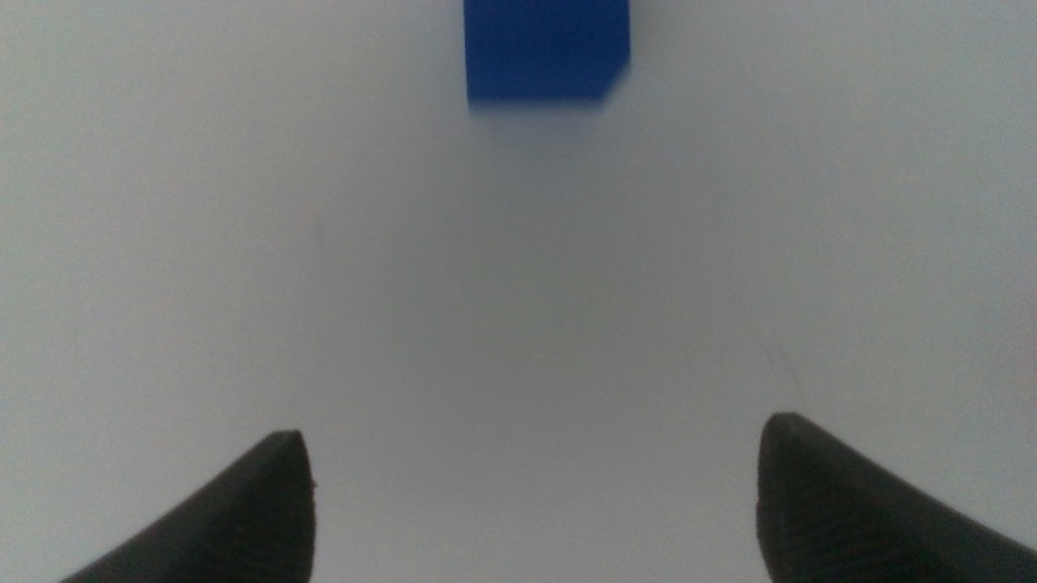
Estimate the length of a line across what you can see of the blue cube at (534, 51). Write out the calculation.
True span ≈ 4.7 cm
Edge pixels: (465, 51), (629, 51)
Span in the image = 629 − 465 = 164 px
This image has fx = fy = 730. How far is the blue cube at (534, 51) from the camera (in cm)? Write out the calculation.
Depth = focal length × true span ÷ span in the image = 730 × 4.7 ÷ 164 = 20.9 cm
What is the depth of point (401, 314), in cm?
26.0
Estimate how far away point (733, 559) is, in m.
0.269
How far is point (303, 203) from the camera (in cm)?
25.7
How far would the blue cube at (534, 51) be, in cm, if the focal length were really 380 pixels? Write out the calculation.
Depth = focal length × true span ÷ span in the image = 380 × 4.7 ÷ 164 = 10.9 cm
